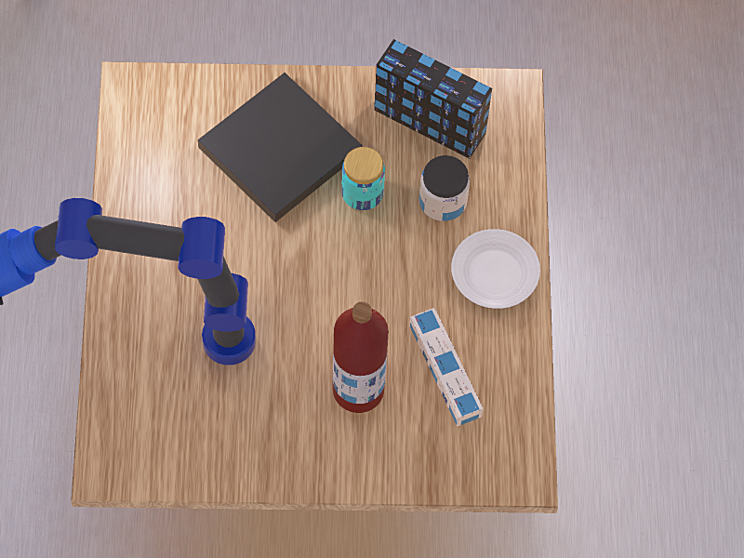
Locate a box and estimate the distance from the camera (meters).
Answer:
(445,366), 3.681 meters

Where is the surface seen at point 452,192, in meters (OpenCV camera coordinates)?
(0.139, -0.148, 3.763)

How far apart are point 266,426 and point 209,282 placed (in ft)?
1.061

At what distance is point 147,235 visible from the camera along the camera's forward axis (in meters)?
3.418

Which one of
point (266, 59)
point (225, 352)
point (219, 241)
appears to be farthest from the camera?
point (266, 59)

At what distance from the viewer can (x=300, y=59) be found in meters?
4.747

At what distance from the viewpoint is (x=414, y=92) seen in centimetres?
381.4

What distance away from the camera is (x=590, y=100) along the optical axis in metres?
4.717

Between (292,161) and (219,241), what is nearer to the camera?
(219,241)

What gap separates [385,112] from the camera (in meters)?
3.927

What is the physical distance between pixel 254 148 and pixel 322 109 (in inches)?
5.71

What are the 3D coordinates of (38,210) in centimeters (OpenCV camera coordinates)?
(-69.8, -14.3, 456.6)

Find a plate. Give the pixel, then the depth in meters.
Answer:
[496, 269], 3.804 meters

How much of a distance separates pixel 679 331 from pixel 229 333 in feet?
3.959

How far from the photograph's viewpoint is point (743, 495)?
14.180ft

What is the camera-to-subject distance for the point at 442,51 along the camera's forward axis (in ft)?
15.629

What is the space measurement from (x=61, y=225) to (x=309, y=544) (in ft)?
3.508

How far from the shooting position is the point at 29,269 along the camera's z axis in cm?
349.9
